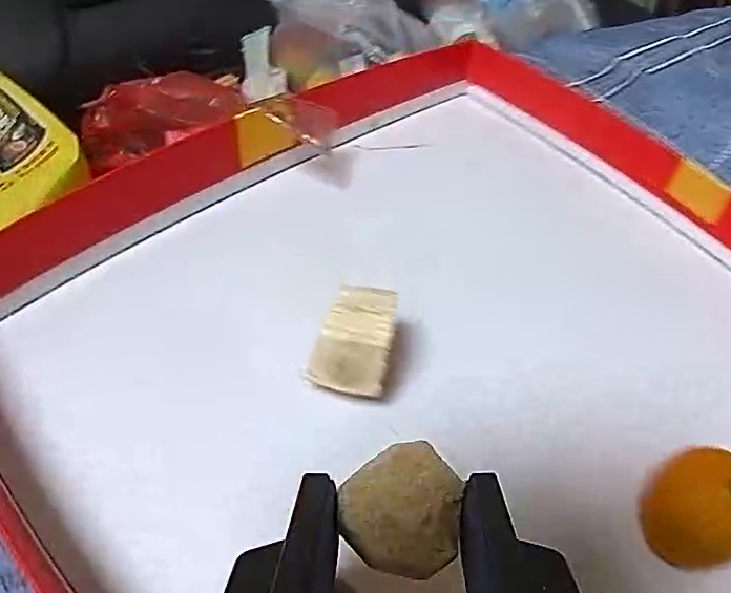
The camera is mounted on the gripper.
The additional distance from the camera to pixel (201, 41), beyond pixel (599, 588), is 0.763 metres.
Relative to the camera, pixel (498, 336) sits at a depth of 0.197 metres.
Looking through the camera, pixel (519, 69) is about 0.275 metres away.
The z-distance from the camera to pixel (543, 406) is 0.181 metres.
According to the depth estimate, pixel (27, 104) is 0.621 metres from the camera.
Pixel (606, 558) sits 0.150 metres from the camera.
